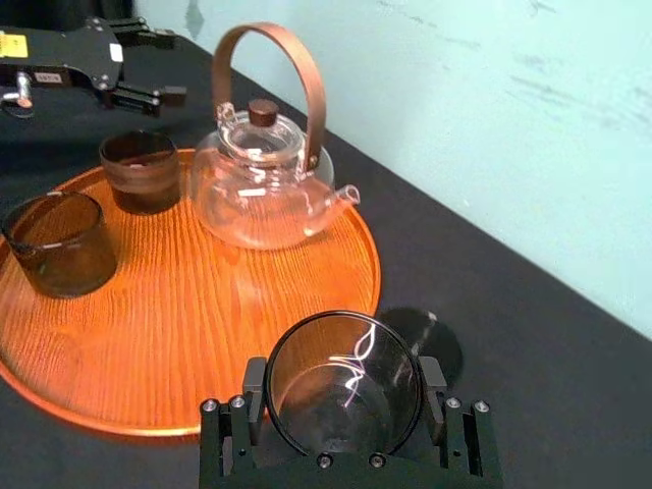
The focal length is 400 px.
At what distance from the camera does the spot at pixel [598, 250] appear, in centimetres? Tell me briefly.

Depth: 39.3 centimeters.

Does the spot at pixel [228, 67] sit beyond the 80 centimeters mark from the camera? Return a boolean.

False

does the spot at pixel [472, 174] sit further than 60 centimeters away from the lens
Return a boolean.

False

Which of the spot at pixel [296, 422] and the spot at pixel [423, 241] is at the front, depth-wise? Answer in a sentence.

It's the spot at pixel [296, 422].

